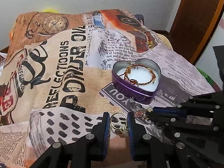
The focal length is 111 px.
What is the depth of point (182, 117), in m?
0.136
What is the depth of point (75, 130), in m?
0.128
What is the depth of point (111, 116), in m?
0.170
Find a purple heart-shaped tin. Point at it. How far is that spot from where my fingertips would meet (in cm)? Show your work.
Where the fingertips would meet: pixel (119, 117), depth ≈ 13.1 cm
Purple heart-shaped tin: pixel (133, 90), depth ≈ 18.8 cm
Ahead = object depth − fingertip depth = 18.8 − 13.1 = 5.7 cm
Right of the fingertips ≈ 2.5 cm
Down from the fingertips ≈ -3.2 cm
Distance = √(ahead² + right² + down²) = √(5.7² + 2.5² + (-3.2)²) = 7.0 cm
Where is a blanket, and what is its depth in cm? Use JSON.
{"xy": [61, 72], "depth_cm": 20.7}
